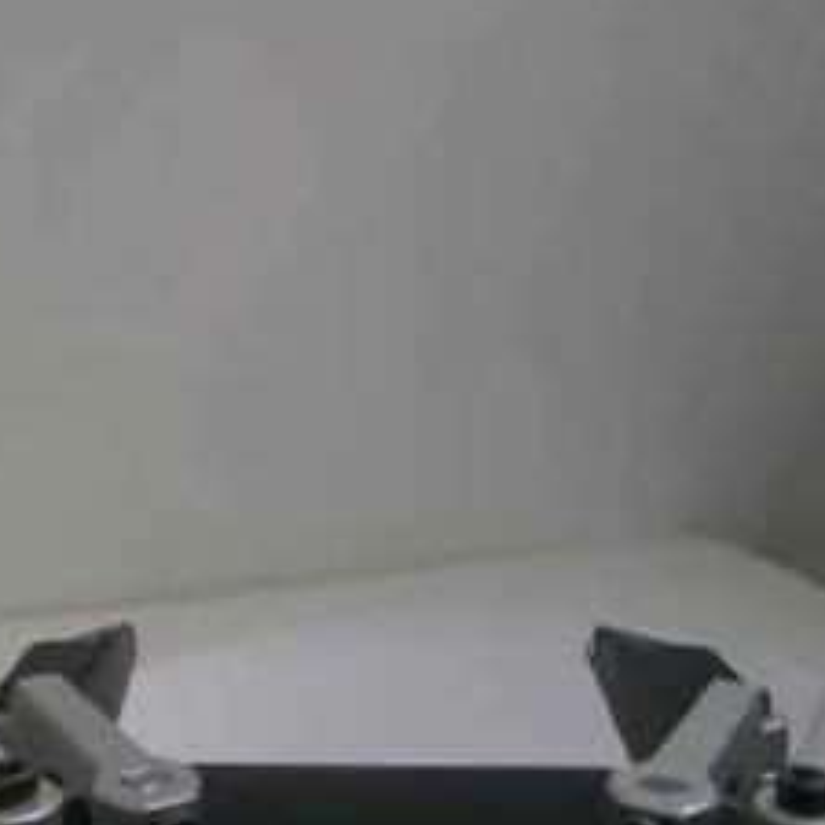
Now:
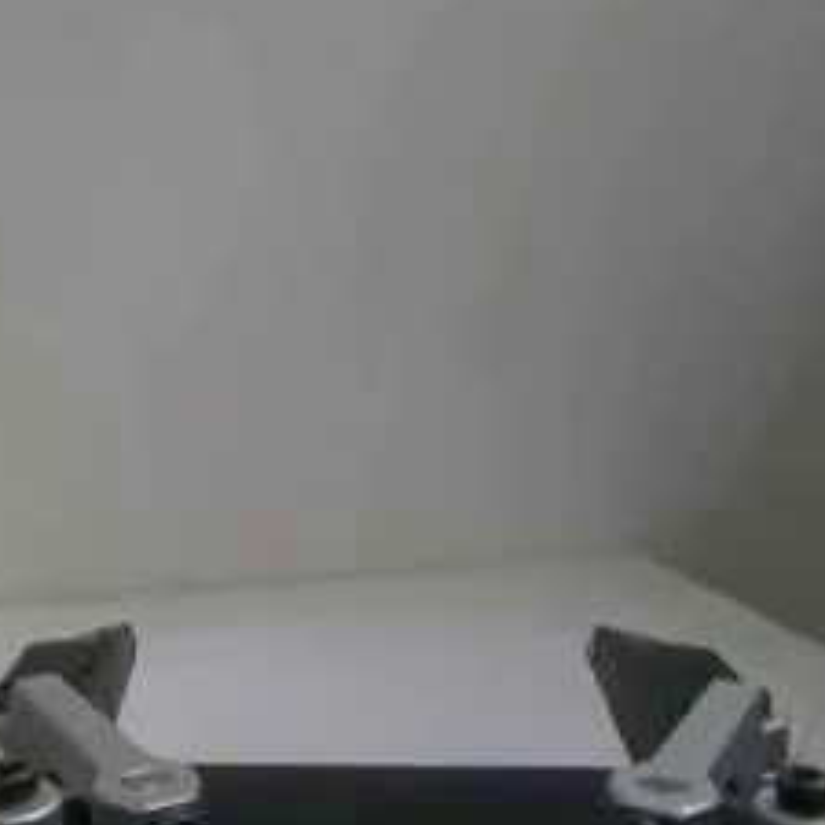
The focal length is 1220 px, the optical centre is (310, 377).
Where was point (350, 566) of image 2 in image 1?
[421, 554]
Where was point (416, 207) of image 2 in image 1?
[468, 204]
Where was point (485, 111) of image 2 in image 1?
[532, 107]
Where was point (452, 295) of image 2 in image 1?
[508, 287]
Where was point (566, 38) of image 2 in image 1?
[608, 30]
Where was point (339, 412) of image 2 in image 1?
[403, 407]
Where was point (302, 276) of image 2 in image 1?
[361, 278]
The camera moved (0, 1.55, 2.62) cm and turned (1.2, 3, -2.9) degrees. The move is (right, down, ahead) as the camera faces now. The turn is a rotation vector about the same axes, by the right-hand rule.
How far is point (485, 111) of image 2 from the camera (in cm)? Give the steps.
Match in image 1: (532, 107)
Lens distortion: small
Without the rotation = (532, 107) rotated by (-1.2, -3, 2.9) degrees = (478, 146)
Parallax in y = 146 − 111 = 35 px
Pixels from centre = 146 − 377 = -231 px
Depth = (focal length × move down − pixels from centre × move ahead) / parallax = (1220 × 1.55 − (-231) × 2.62) / 35 = (1891 − (-605.22)) / 35 = 2496.22 / 35 = 71.3 cm
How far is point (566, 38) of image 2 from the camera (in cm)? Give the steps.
Match in image 1: (608, 30)
Lens distortion: small
Without the rotation = (608, 30) rotated by (-1.2, -3, 2.9) degrees = (556, 75)
Parallax in y = 75 − 38 = 37 px
Pixels from centre = 75 − 377 = -302 px
Depth = (focal length × move down − pixels from centre × move ahead) / parallax = (1220 × 1.55 − (-302) × 2.62) / 37 = (1891 − (-791.24)) / 37 = 2682.24 / 37 = 72.5 cm
